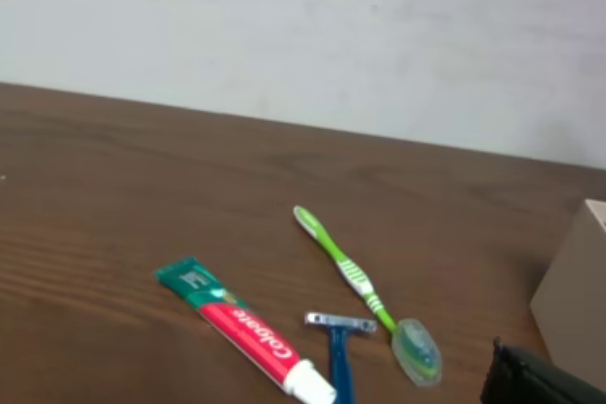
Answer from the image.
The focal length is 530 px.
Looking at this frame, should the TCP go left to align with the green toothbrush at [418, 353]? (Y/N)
N.

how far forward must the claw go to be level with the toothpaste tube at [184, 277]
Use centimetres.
Estimated 22.1 centimetres.

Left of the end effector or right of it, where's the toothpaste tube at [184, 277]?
Left!

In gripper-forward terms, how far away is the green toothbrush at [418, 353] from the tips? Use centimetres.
Looks like 16.5 centimetres.

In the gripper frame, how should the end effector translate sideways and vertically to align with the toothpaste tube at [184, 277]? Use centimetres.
Aligning the claw with the toothpaste tube at [184, 277] in the tool frame takes 2.9 centimetres to the left and 13.5 centimetres down.

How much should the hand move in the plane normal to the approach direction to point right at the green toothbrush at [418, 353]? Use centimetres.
It's 11.4 centimetres to the right and 14.9 centimetres down in the gripper's frame.

